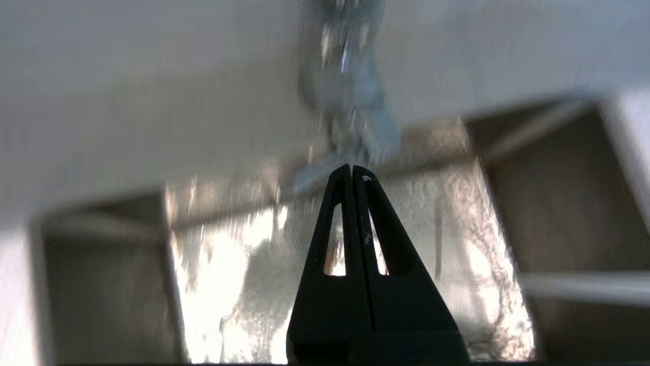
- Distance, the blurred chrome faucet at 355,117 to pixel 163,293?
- 36.8 cm.
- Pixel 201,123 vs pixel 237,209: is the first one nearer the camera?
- Yes.
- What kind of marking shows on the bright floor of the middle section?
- shiny, blotchy glare
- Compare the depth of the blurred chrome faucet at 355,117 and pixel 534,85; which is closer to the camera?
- The blurred chrome faucet at 355,117.
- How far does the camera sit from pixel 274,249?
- 48.4 cm.
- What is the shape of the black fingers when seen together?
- a tall, narrow triangle
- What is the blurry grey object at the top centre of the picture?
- It looks like a metal faucet.
